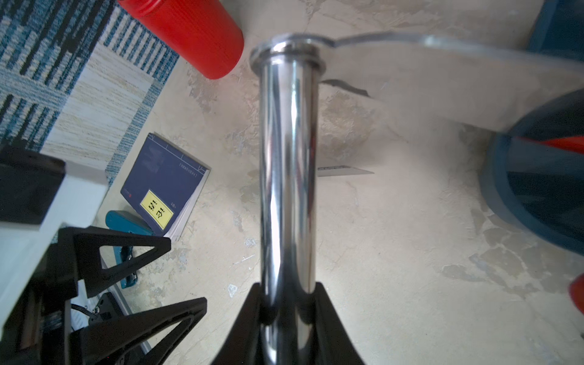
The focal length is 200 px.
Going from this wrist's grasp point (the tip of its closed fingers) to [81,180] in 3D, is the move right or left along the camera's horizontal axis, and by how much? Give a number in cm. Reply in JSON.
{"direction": "left", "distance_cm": 12.3}

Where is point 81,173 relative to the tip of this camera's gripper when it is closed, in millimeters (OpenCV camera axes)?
(-125, -55, 28)

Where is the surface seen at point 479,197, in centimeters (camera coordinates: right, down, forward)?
(19.9, 1.7, 21.4)

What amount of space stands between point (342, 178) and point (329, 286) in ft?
0.420

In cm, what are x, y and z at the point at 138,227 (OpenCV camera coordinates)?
(-27.1, 7.8, 36.9)

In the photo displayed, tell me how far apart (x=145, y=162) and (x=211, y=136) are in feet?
0.522

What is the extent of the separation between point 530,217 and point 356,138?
0.559 feet

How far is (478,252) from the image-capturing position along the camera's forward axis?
207 mm

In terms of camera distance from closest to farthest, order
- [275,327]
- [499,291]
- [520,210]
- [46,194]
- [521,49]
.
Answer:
1. [275,327]
2. [46,194]
3. [520,210]
4. [499,291]
5. [521,49]

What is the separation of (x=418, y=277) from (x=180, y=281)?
35.1 cm

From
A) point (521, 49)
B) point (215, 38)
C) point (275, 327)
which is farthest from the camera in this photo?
point (215, 38)

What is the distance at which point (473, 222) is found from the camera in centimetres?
21.2

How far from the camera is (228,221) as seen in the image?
32.9 cm

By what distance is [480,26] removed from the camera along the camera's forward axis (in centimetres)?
23.7

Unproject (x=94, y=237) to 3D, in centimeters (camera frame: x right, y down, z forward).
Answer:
(-17.7, 4.8, 18.6)

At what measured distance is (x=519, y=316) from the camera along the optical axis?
0.619 feet

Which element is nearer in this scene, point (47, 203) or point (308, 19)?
point (47, 203)

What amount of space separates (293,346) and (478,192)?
0.250 metres

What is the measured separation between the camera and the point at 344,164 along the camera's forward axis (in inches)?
10.75

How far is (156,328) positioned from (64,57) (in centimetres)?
48.7

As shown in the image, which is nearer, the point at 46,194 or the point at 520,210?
the point at 46,194

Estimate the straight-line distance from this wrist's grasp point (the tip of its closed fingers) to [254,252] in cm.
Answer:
21.8

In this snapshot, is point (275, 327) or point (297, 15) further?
point (297, 15)

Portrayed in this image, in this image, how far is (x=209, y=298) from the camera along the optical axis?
1.045 feet

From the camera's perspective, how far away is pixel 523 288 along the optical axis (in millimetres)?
190

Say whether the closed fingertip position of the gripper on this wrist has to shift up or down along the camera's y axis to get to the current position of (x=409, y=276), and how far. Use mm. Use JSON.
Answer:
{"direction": "down", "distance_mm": 47}

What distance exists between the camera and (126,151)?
0.518 metres
